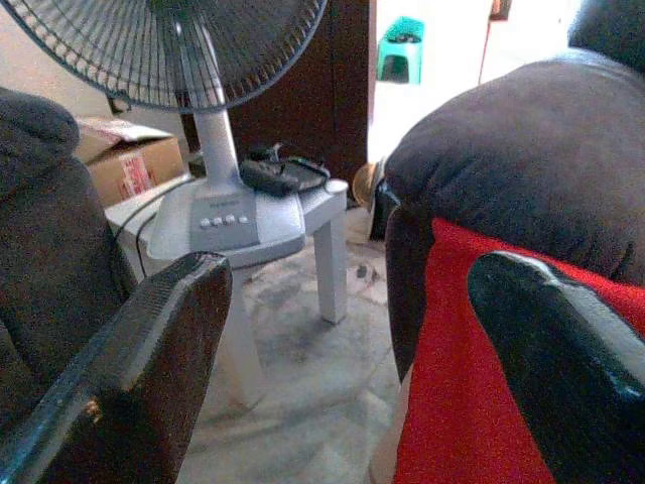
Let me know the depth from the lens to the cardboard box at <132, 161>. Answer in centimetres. 84.5
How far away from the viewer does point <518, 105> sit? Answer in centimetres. 41.7
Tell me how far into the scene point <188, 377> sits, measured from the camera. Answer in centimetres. 7.2
